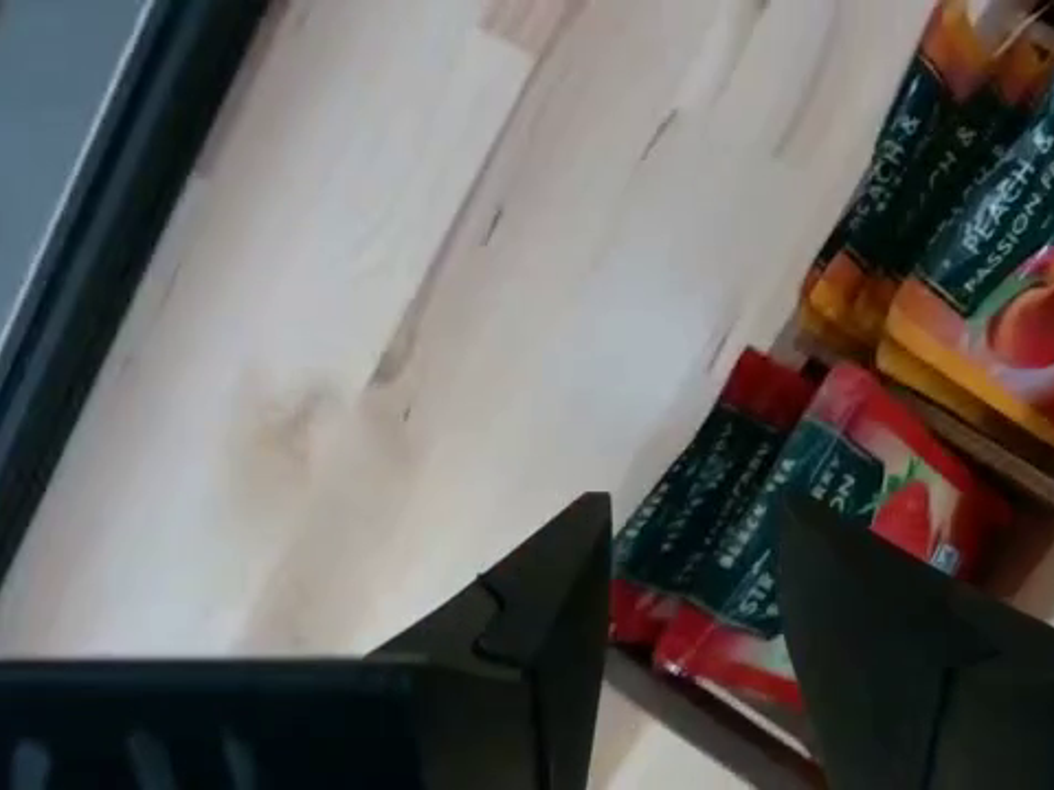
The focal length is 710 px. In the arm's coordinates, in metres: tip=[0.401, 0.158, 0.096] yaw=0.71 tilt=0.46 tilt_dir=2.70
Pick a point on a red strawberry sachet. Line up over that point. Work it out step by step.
Red strawberry sachet: at (701, 494)
Spot straight below the gripper: (715, 509)
Gap right in the picture: about -0.002 m
Gap up in the picture: about 0.003 m
Picture right, in the arm's axes = (cos(yaw), sin(yaw)) = (cos(0.71), sin(0.71)) = (0.758, 0.652)
Picture up, in the arm's axes = (-sin(yaw), cos(yaw)) = (-0.652, 0.758)
Move = gap right * picture right + gap up * picture up = -0.002 * (0.758, 0.652) + 0.003 * (-0.652, 0.758) = (-0.003, 0.001) m
Target = tip + move = (0.401, 0.158) + (-0.003, 0.001) = (0.398, 0.159) m
Length of the move = sqrt((-0.003)^2 + 0.001^2) = 0.003 m
Lined up already (within 0.02 m)? 0.003 < 0.02, so yes
